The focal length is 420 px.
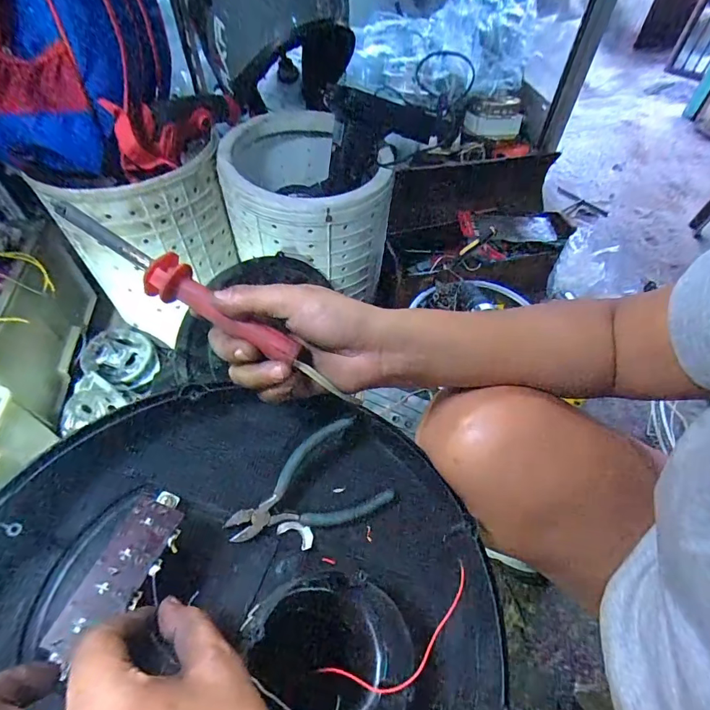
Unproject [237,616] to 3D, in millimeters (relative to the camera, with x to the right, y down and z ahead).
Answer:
(-77, 174, 277)

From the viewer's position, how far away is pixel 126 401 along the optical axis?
712mm

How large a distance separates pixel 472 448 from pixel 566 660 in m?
0.52

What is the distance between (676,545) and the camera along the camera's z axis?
0.23 meters

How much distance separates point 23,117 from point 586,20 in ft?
3.14

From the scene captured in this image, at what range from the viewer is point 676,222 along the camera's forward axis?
3.991 feet

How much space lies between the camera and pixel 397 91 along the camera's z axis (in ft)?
2.96

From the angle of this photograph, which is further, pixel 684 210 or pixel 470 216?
pixel 684 210

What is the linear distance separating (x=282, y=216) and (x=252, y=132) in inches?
8.53

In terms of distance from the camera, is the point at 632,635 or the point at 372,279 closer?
the point at 632,635

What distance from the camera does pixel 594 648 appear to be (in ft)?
1.90

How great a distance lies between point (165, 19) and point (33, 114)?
0.939 feet

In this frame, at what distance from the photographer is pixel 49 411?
70.9cm

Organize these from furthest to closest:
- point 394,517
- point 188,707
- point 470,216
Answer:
point 470,216 → point 394,517 → point 188,707

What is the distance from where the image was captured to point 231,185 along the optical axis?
0.64 m

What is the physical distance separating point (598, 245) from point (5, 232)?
1.08 m

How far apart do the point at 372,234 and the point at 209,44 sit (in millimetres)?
373

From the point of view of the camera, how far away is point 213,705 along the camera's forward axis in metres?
0.17

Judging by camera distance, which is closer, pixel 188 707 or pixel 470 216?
pixel 188 707

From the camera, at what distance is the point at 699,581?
21.6 cm

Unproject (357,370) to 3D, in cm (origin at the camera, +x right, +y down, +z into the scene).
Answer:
(0.3, 1.1, 27.7)

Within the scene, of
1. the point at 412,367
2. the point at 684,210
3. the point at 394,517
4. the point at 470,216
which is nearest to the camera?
the point at 412,367

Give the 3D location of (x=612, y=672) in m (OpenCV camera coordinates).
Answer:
(0.195, 0.239, 0.296)
